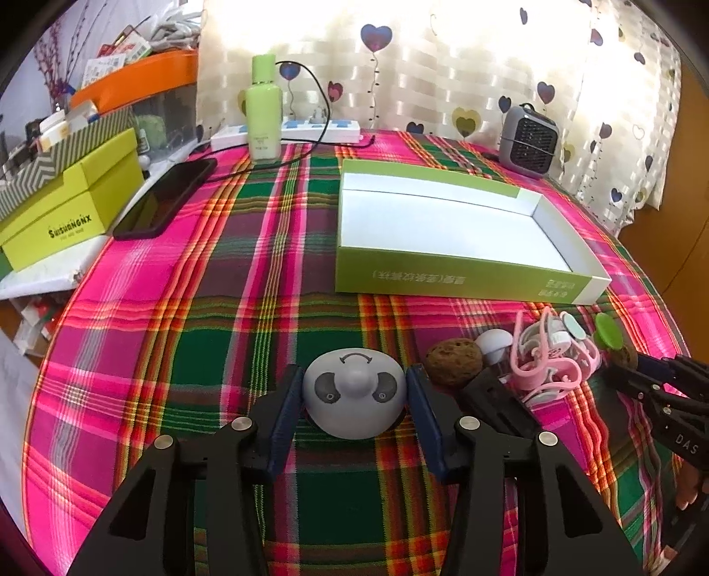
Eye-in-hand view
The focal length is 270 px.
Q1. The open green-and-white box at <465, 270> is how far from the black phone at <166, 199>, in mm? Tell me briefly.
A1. 298 mm

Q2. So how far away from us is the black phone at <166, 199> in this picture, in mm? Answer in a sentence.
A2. Its depth is about 231 mm.

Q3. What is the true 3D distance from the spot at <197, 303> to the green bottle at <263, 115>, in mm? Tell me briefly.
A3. Estimated: 253 mm.

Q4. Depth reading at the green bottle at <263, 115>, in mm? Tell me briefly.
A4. 266 mm or so.

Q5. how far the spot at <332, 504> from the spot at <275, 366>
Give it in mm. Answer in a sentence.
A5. They're about 76 mm apart.

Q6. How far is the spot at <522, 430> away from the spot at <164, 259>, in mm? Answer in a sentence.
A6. That's roughly 268 mm.

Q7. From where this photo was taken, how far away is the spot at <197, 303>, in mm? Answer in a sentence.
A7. It's roughly 160 mm from the lens.

